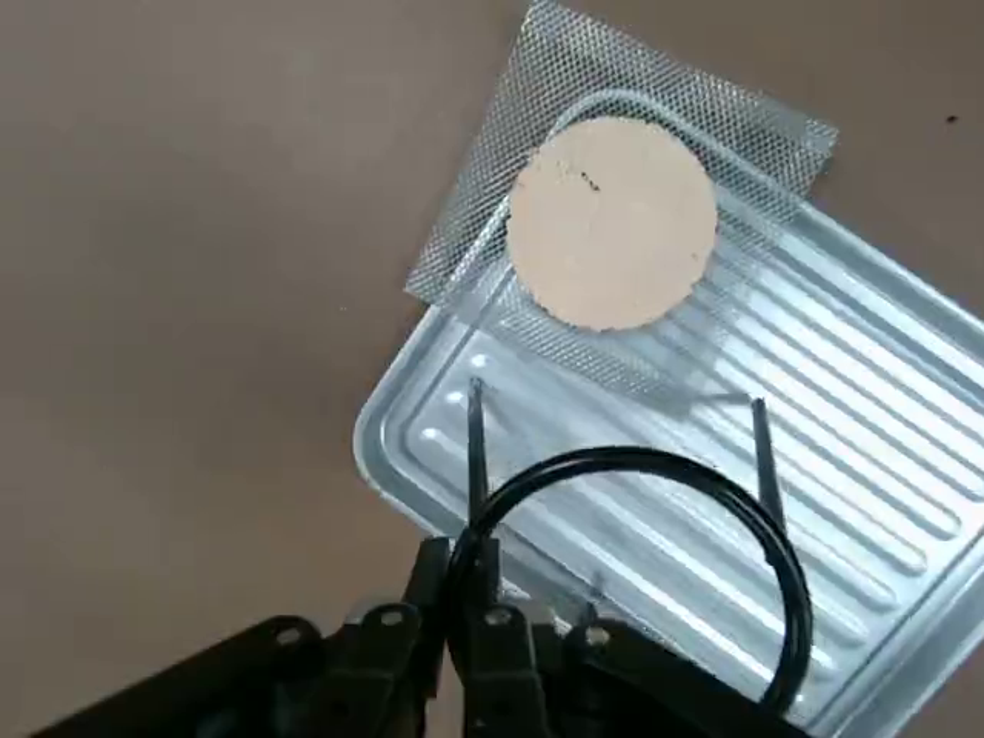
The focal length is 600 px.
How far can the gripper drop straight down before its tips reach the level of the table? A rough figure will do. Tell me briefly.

The fingertips are 112mm off the table.

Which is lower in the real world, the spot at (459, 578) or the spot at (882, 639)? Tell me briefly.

The one that's lower is the spot at (882, 639).

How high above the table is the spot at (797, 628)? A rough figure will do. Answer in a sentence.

Relative to the table, the height of the spot at (797, 628) is 124mm.

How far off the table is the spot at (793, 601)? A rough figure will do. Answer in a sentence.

Relative to the table, the height of the spot at (793, 601) is 124mm.

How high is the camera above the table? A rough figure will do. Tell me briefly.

The camera is 261mm above the table.

